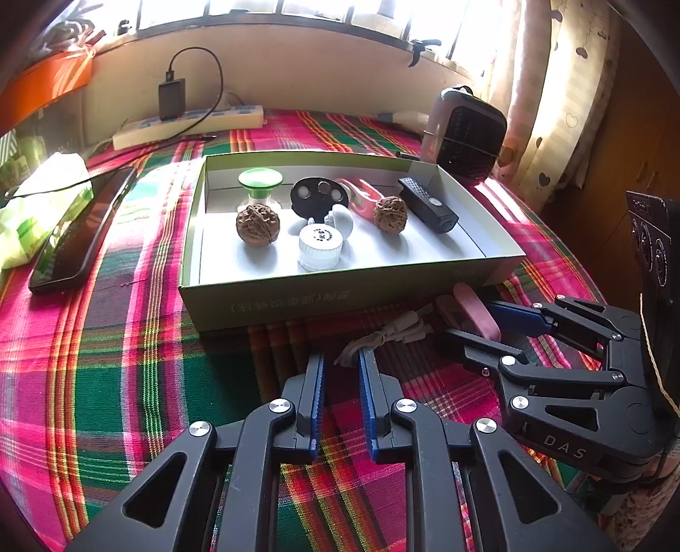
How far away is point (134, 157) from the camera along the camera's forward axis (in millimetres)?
236

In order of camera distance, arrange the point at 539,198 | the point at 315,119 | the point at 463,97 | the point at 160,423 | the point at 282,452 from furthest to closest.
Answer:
the point at 539,198
the point at 315,119
the point at 463,97
the point at 160,423
the point at 282,452

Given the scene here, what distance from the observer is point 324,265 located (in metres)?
0.16

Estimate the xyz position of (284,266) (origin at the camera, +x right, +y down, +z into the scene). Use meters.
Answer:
(-0.035, -0.014, 0.161)

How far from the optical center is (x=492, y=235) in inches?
8.20

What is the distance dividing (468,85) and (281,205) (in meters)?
0.67

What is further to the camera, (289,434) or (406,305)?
(406,305)

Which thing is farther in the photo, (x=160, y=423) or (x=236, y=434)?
(x=160, y=423)

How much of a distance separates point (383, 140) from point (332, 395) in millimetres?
427

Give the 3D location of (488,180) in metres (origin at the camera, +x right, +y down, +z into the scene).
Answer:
(0.279, -0.203, 0.405)

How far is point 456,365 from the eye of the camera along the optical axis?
0.14m

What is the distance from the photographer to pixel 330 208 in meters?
0.19

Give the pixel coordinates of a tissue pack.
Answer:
[38,204]

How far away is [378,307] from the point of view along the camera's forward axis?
0.16 m

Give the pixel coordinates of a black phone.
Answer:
(81, 229)

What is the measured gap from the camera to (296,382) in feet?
0.30

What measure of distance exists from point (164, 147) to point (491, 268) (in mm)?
404

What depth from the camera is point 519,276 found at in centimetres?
22.0

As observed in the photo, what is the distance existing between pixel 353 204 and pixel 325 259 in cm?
8.5

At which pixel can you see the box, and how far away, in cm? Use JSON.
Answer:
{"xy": [340, 293], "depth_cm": 13.2}

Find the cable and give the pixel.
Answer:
[391, 331]
